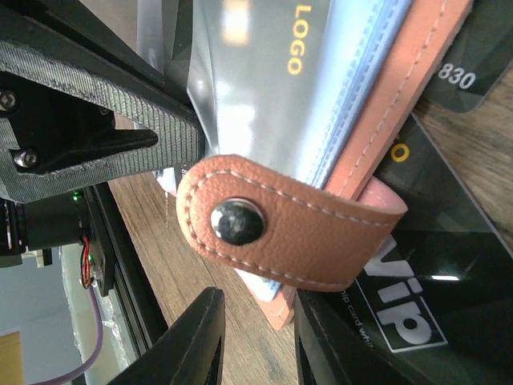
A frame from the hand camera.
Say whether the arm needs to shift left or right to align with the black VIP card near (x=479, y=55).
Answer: Right
